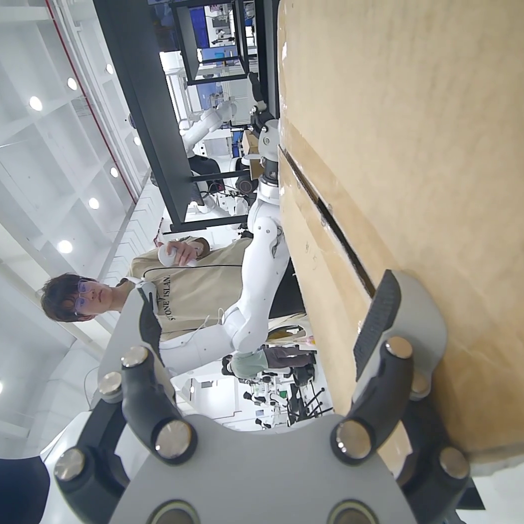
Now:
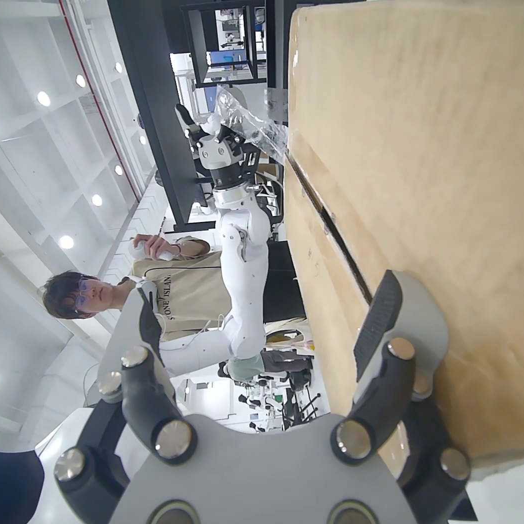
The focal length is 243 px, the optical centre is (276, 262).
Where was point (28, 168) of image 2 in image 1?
[23, 174]
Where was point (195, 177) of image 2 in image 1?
[190, 176]
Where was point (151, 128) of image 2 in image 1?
[142, 127]
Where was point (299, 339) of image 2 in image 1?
[301, 335]
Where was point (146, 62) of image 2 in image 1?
[135, 60]
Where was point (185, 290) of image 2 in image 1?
[185, 290]
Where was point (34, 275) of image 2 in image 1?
[33, 280]
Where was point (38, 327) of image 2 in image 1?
[41, 333]
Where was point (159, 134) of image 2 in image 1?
[151, 134]
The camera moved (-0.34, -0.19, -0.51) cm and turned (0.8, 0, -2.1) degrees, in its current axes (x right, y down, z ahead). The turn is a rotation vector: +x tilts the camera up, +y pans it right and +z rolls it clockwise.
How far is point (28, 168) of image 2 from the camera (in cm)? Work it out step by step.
In image 1: (23, 174)
Lens distortion: too large to triangulate
Depth by eye ~ 337.2 cm
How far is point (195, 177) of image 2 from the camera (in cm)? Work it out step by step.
In image 1: (190, 176)
Lens distortion: small
With the camera's turn undone = (190, 176) rotated by (-0.8, 0, 2.1) degrees = (194, 177)
Shift in x = 194 - 195 = -1 px, too small to triangulate
Depth by eye ~ 91.5 cm
